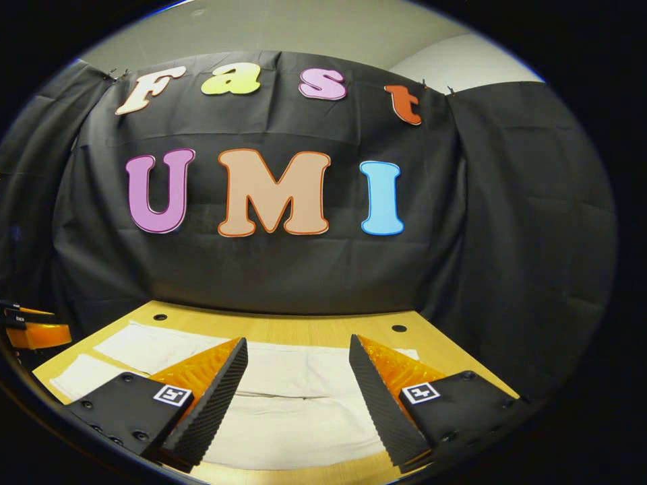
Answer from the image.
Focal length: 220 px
please estimate depth for pixel (x=133, y=307)
In cm, please.
Answer: Depth: 52.1 centimeters.
Let me know the depth of pixel (x=365, y=373). In cm, please.
Answer: Its depth is about 11.0 centimeters.
Where along the depth axis is pixel (x=317, y=182), counting from the camera, in cm?
Answer: I'd say 60.8 centimeters.
Based on this photo, what's the distance between pixel (x=354, y=299) and pixel (x=334, y=176), in cm?
Answer: Looks like 45.8 centimeters.
How far is pixel (x=317, y=182) to pixel (x=365, y=373), in cm?
Answer: Close to 57.8 centimeters.
